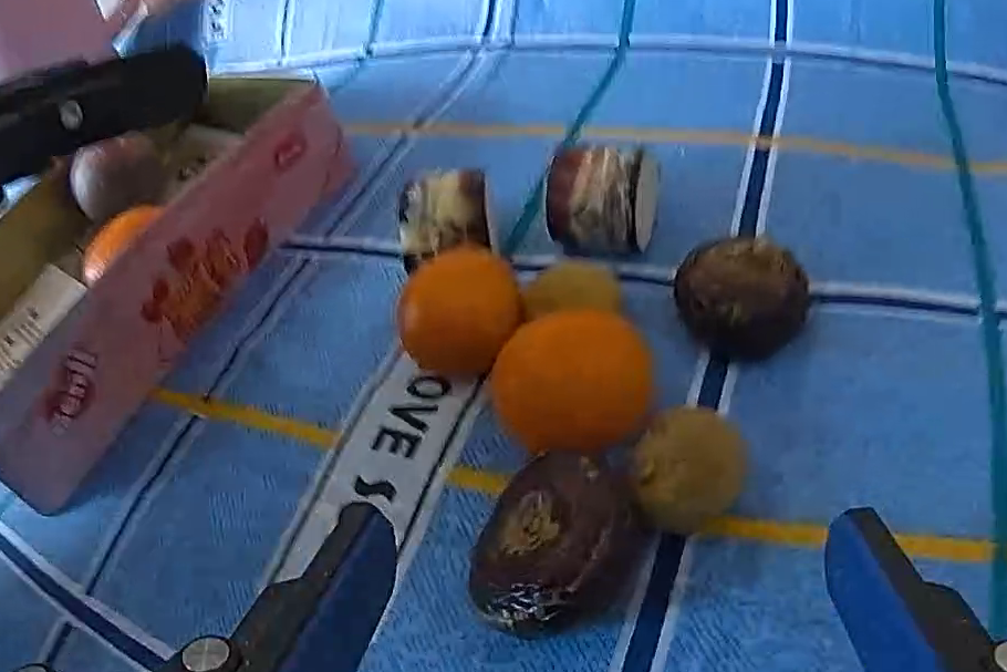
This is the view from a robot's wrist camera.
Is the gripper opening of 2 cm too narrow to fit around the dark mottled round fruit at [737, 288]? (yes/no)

yes

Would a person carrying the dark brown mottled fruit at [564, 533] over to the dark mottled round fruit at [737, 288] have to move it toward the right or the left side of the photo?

right

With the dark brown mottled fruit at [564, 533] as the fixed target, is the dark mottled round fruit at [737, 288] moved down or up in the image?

down

